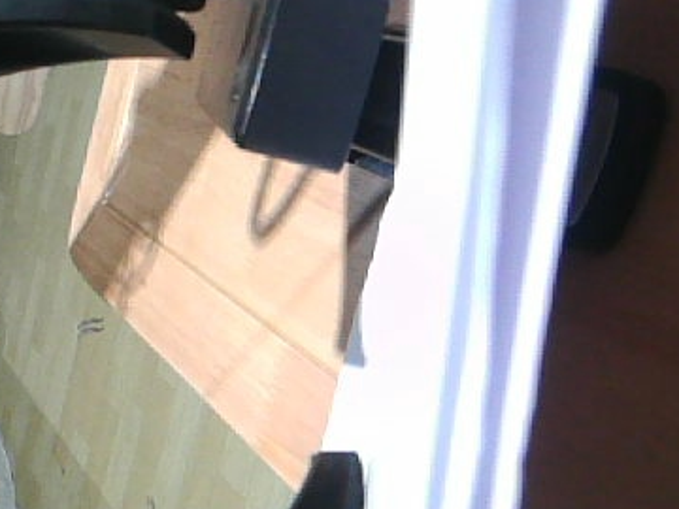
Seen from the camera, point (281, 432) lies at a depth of 280 mm.
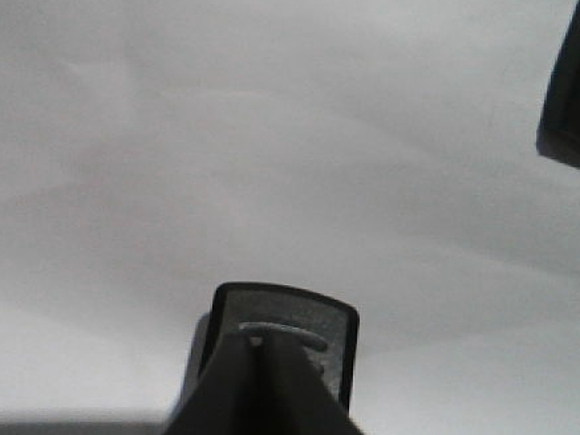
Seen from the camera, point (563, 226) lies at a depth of 211 mm.
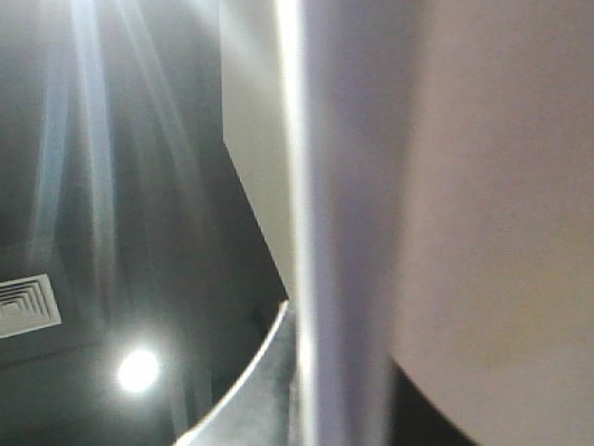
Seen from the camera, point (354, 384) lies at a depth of 87 mm.
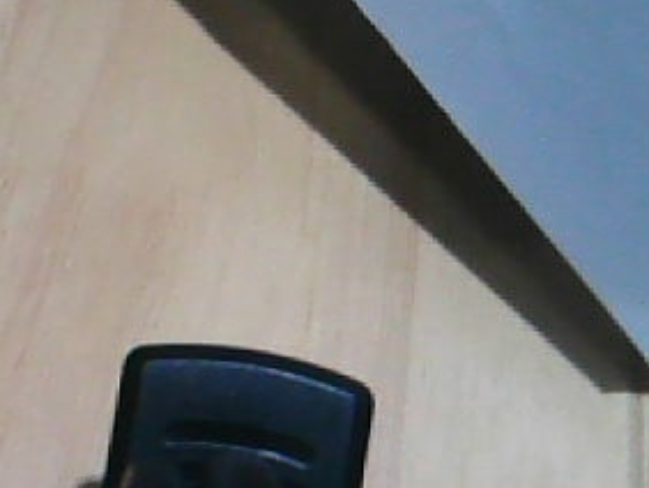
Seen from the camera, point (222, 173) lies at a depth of 254 mm.
